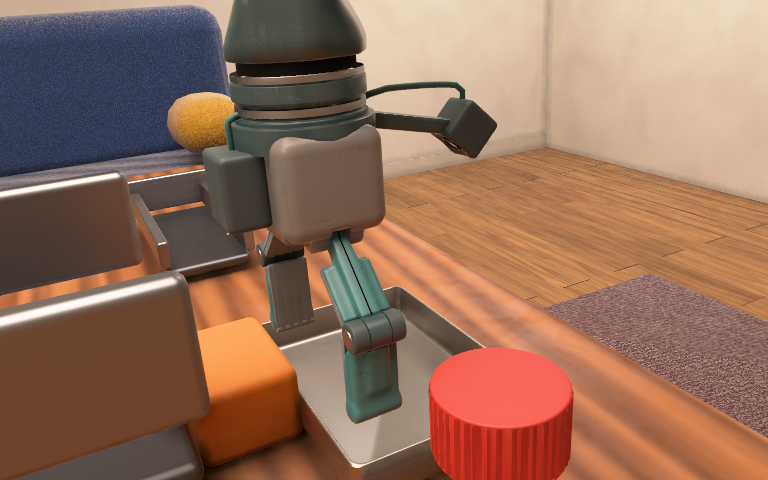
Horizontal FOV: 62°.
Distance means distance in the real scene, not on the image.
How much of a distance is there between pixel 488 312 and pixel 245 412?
0.26 meters

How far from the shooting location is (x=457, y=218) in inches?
126.90

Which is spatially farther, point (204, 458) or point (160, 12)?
point (160, 12)

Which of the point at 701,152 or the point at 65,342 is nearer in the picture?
the point at 65,342

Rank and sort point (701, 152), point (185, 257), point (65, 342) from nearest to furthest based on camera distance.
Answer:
point (65, 342) → point (185, 257) → point (701, 152)

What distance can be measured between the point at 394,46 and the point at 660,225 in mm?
1807

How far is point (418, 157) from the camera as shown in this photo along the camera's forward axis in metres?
4.07

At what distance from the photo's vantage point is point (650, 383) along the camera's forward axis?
1.541ft

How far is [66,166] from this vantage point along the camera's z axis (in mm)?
2409

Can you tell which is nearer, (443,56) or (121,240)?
(121,240)

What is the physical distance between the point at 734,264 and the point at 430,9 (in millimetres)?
2236

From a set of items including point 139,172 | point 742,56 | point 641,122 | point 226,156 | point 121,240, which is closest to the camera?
point 226,156

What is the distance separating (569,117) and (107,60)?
9.596ft

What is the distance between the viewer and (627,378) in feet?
1.57

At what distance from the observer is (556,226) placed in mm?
3033

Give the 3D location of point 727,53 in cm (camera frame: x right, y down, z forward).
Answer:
(169.1, -91.8, 316.7)

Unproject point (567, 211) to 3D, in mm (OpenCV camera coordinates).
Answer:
(918, -143, 3220)

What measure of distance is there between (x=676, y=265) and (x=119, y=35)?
2.30 metres

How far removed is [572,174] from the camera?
12.558ft

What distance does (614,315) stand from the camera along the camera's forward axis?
217.7 cm

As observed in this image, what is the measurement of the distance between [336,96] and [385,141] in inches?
145.33

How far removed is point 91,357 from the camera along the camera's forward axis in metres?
0.33

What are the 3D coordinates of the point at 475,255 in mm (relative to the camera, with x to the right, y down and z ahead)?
(393, 67, 2766)
